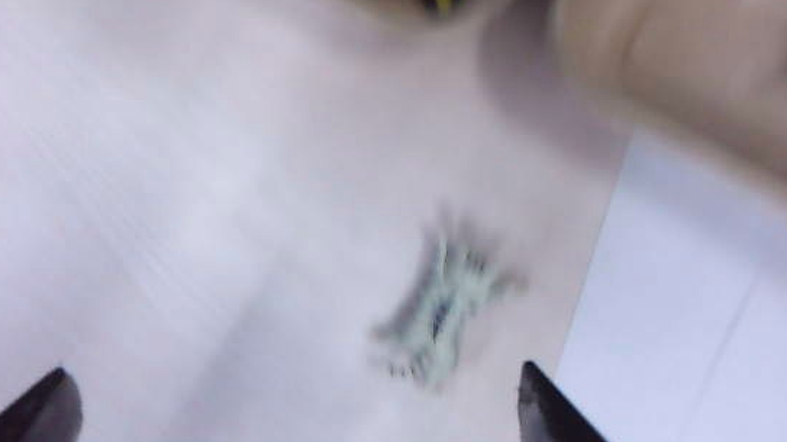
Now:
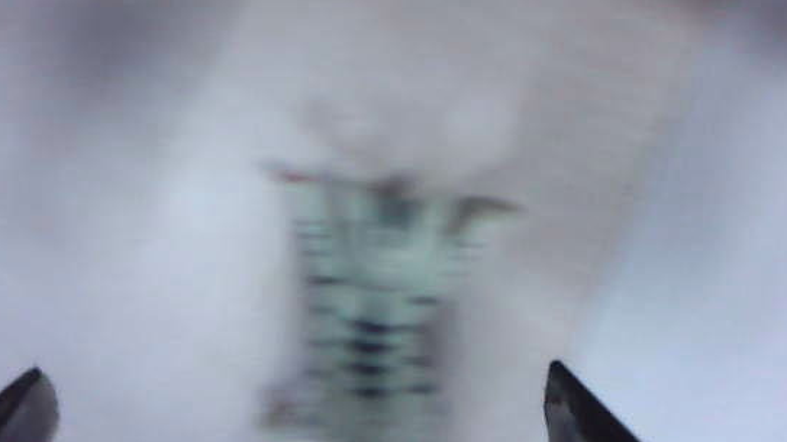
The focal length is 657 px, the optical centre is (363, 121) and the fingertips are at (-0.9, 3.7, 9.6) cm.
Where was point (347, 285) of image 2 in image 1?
[440, 290]
